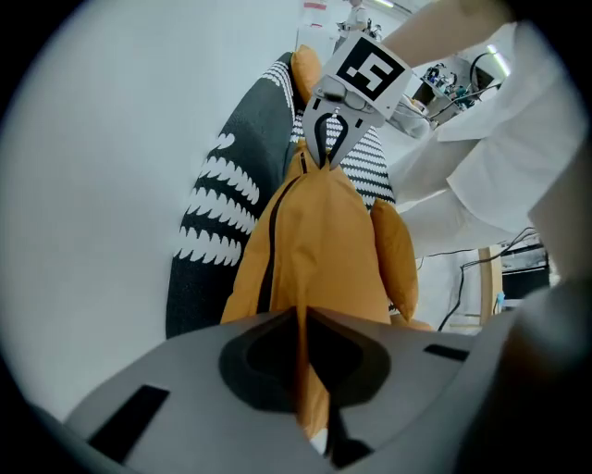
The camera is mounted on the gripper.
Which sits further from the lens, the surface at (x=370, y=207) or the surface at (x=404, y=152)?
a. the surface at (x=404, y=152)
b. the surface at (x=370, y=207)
a
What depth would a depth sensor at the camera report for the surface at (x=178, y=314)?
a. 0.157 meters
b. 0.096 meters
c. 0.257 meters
a
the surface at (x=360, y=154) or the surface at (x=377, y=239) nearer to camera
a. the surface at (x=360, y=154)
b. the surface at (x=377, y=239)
b
